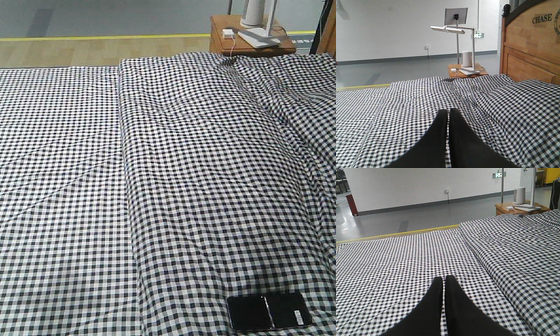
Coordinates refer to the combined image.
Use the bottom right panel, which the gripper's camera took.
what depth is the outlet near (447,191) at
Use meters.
4.64 m
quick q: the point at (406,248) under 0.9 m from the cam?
no
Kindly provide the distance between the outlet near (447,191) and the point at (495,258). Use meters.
4.05 m
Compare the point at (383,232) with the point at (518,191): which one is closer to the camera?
the point at (518,191)
